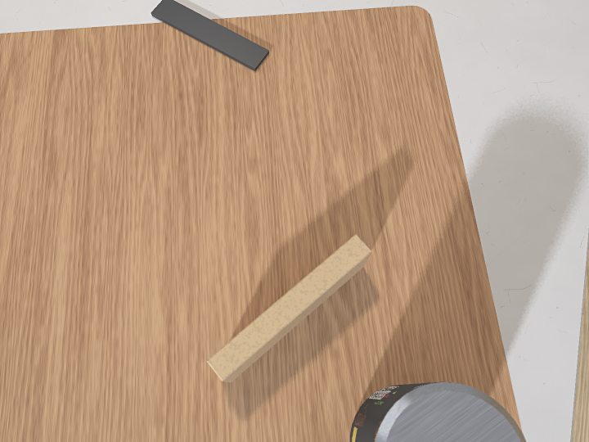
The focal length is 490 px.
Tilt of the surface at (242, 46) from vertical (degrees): 90
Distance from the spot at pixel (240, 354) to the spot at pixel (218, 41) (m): 0.27
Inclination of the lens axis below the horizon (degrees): 71
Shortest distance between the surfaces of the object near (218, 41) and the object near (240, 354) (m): 0.18
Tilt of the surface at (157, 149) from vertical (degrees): 90
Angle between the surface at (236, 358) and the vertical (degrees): 90
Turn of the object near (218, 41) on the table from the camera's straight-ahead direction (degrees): 58
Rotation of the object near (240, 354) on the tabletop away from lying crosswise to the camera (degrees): 41
